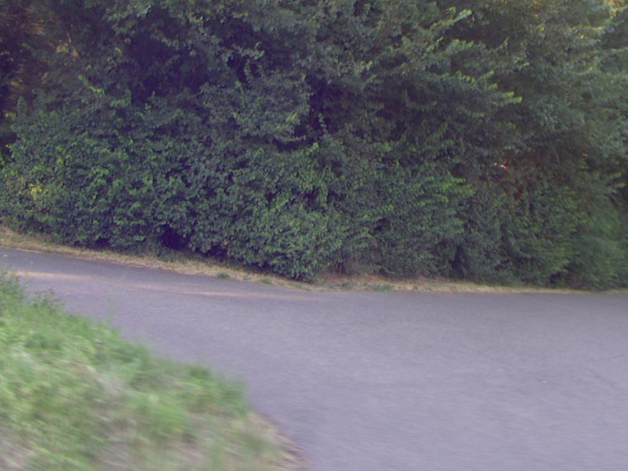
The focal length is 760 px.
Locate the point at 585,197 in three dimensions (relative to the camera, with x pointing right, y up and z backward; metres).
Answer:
(6.91, 1.01, -21.76)

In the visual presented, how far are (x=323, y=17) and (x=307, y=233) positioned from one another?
3.29 meters

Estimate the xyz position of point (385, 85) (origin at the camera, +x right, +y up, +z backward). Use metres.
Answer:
(1.18, 2.44, -13.17)

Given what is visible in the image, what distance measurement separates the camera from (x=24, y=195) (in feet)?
40.7

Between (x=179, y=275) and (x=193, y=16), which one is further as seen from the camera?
(x=179, y=275)

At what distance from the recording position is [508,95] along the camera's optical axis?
43.8 feet

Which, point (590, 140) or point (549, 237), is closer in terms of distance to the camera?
point (590, 140)

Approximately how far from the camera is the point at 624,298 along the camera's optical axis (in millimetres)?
23883

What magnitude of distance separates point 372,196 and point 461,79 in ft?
8.16

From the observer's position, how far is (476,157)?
16693 mm

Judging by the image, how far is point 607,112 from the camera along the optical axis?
1997cm

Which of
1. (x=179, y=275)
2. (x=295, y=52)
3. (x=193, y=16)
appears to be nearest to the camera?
(x=193, y=16)

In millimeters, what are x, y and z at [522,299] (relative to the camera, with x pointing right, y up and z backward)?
(4270, -1265, -17534)

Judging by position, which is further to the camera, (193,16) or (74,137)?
(74,137)

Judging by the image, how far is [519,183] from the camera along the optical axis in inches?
775

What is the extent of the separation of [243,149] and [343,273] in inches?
128

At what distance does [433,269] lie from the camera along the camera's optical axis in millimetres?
15336

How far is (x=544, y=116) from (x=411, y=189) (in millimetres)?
4150

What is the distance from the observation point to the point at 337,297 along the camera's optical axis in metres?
12.0

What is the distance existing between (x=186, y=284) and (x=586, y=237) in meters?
14.6

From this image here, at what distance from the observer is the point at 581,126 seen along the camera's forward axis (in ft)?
61.7

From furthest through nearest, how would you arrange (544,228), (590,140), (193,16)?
1. (544,228)
2. (590,140)
3. (193,16)

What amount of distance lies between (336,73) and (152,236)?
12.9 feet
